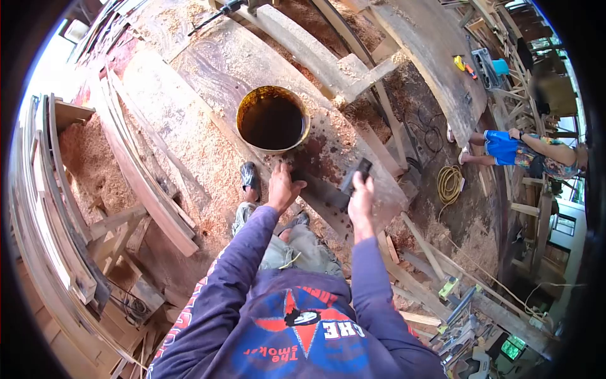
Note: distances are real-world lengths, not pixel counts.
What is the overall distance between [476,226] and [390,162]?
6.693ft

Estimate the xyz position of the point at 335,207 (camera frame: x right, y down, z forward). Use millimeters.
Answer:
(101, 45, 643)

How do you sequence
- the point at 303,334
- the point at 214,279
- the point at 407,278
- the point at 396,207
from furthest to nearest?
the point at 407,278, the point at 396,207, the point at 214,279, the point at 303,334

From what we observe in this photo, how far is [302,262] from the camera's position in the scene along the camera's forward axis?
1.873 feet

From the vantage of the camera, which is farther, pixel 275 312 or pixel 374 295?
pixel 374 295

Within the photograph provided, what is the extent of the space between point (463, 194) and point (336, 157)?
2.065 m

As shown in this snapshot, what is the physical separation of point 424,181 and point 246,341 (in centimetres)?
184.0

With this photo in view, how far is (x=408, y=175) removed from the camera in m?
1.066

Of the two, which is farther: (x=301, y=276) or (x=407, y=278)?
(x=407, y=278)

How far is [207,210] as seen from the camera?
49.67 inches

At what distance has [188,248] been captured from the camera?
4.024 feet

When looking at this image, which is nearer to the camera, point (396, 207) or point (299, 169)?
point (299, 169)

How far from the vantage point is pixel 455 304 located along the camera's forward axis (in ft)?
2.031

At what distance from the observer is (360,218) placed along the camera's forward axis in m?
0.456

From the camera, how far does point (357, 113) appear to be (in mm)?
1276

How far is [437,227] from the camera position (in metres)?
1.643

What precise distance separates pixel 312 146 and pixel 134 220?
1.332m

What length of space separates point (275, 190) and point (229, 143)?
90.5 centimetres

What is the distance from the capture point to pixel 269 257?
56.6cm

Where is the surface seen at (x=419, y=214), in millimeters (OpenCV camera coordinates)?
(1072, 193, 1584)

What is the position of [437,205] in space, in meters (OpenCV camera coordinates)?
(1.336, 0.122, 1.618)

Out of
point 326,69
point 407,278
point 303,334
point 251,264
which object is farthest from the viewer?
point 407,278

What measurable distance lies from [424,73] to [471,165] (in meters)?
1.914
